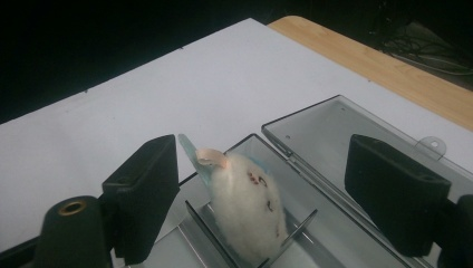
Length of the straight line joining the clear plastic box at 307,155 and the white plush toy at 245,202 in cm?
6.1cm.
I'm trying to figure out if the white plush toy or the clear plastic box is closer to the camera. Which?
The white plush toy.
